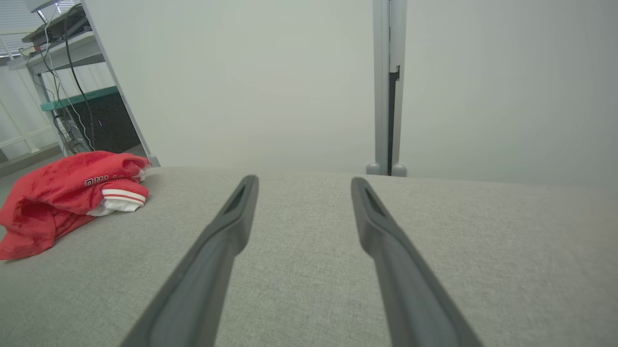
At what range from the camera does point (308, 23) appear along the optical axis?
22.15 inches

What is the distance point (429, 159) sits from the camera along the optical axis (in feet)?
2.02

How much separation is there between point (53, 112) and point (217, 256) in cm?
233.1

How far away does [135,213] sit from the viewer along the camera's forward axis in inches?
14.85

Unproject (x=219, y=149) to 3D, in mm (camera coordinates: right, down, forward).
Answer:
(-325, -76, 870)

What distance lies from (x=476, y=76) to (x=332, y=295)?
0.54 m

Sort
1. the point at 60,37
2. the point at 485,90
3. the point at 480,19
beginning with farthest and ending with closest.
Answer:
the point at 60,37
the point at 485,90
the point at 480,19

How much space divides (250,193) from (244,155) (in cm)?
77.8

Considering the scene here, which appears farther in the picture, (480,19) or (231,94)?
(231,94)

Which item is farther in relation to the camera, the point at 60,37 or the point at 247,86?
the point at 60,37

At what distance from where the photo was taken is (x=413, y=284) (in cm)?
6.1

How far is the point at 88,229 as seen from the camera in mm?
359

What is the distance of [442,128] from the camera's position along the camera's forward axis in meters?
0.57

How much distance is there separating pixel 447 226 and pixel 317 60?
19.54 inches

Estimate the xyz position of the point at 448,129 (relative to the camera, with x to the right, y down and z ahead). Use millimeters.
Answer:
(339, -98, 563)

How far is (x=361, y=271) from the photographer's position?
0.737 feet

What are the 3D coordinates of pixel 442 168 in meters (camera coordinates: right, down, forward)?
(0.353, -0.005, 0.614)

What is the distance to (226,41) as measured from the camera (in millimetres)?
658

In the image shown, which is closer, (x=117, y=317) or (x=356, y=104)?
(x=117, y=317)

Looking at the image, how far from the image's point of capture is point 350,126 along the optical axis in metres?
0.65

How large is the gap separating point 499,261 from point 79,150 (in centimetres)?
239.8

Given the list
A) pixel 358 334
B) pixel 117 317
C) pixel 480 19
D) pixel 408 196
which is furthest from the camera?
pixel 480 19

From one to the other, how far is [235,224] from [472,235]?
0.875 feet
